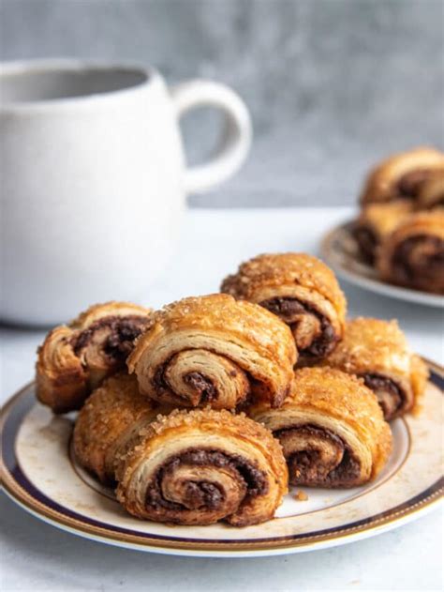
the chocolate filling at (204, 487) overall length ... 0.04 metres
the mug handle_width ... 0.03 metres
measured depth of the chocolate filling at (204, 487) ... 0.48 metres
the pastry swirl at (203, 470) maximum length ... 0.05 metres
the pastry swirl at (203, 470) camera range ... 0.48 metres
